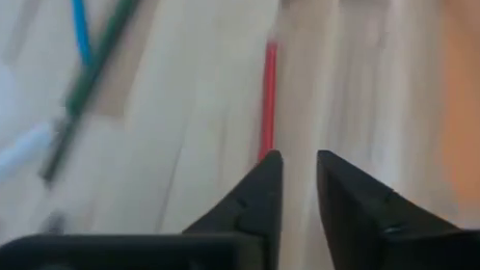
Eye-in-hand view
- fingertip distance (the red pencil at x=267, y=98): 4.7 in
